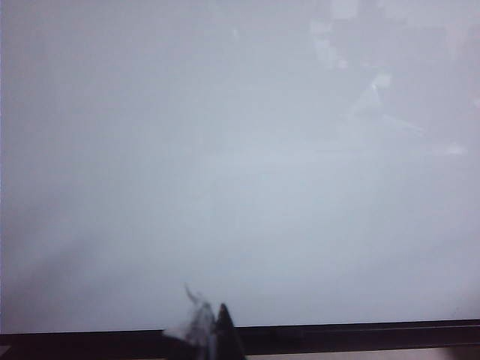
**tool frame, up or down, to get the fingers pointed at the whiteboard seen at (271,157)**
down

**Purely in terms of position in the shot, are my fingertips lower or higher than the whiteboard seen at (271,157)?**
lower

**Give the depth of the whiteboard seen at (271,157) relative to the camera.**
34.8 cm

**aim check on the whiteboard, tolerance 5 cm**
no

